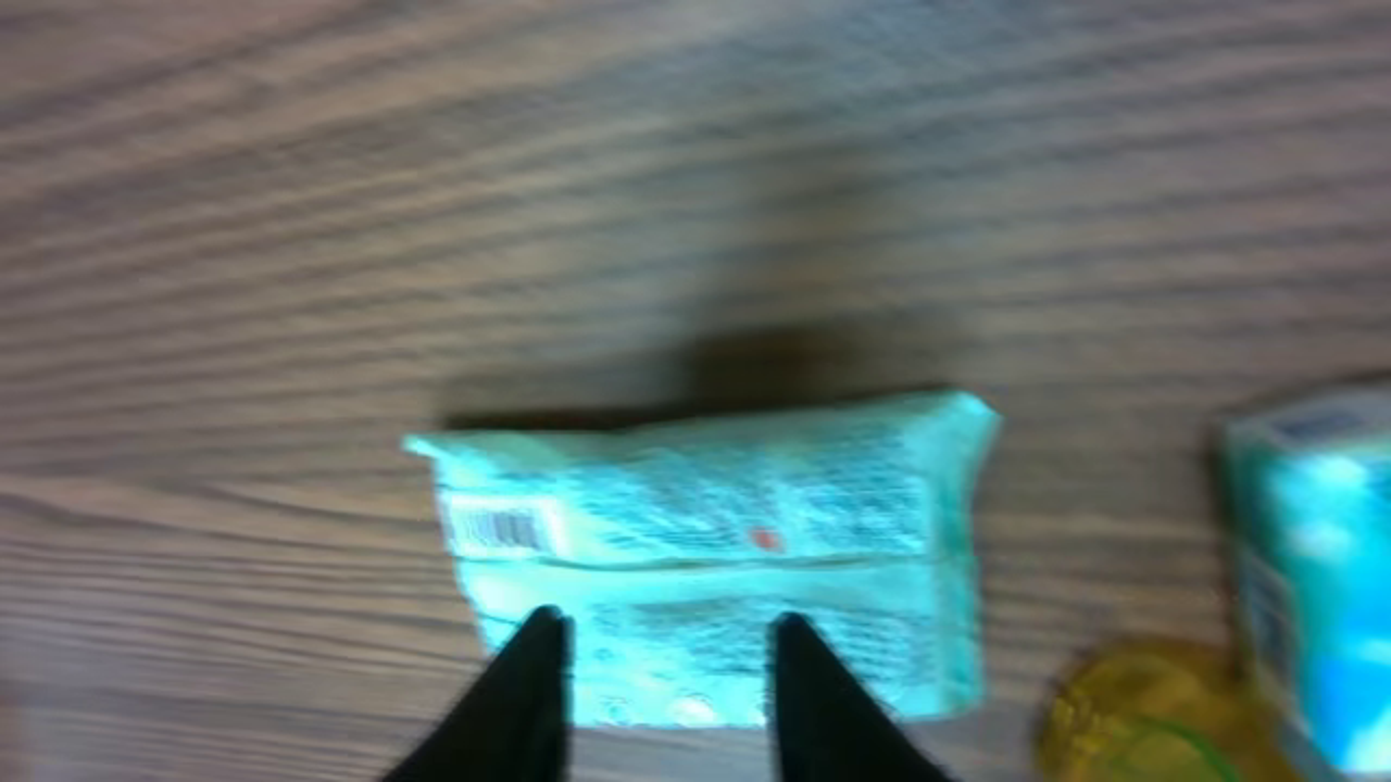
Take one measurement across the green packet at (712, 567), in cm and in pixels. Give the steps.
True size ≈ 6.9 cm
Edge pixels: (700, 420), (725, 723)
Size in pixels = √((725 − 700)² + (723 − 420)²) = 304 px
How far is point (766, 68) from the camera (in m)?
0.144
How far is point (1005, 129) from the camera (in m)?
0.141
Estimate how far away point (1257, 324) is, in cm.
14.4
